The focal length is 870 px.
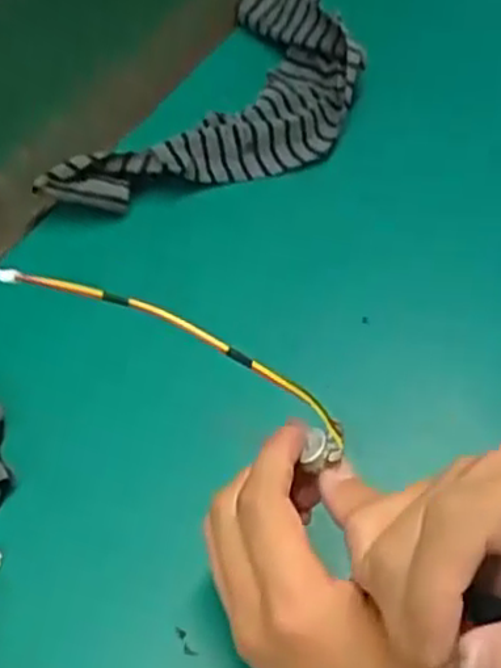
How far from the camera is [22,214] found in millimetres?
508

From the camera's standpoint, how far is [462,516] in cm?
24.6

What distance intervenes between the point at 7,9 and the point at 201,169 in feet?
1.756

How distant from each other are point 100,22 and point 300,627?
0.727 metres

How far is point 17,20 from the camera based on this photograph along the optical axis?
0.942 meters

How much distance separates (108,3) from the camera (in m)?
0.843

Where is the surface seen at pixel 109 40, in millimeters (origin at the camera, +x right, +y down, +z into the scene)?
(-141, -292, 883)

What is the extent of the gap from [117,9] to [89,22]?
5.8 cm

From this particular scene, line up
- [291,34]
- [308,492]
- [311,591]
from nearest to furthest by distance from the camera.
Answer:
[311,591]
[308,492]
[291,34]

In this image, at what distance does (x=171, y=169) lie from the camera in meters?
0.520

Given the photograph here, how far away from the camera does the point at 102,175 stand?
19.97 inches

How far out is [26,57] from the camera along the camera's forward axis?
38.49 inches

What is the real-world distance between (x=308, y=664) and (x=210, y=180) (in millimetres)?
314

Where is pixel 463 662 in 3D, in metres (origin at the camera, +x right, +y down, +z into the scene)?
(0.060, 0.092, 0.240)

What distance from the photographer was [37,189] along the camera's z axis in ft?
1.631

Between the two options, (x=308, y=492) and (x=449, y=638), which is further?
(x=308, y=492)

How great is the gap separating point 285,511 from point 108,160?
27.4cm

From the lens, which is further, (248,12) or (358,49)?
(248,12)

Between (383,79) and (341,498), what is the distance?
33.5cm

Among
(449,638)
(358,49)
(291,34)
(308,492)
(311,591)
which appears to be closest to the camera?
(449,638)

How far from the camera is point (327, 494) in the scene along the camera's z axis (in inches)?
13.38

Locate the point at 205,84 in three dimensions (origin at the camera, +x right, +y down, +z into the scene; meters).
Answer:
(-0.031, -0.165, 0.590)

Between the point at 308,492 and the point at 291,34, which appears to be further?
the point at 291,34
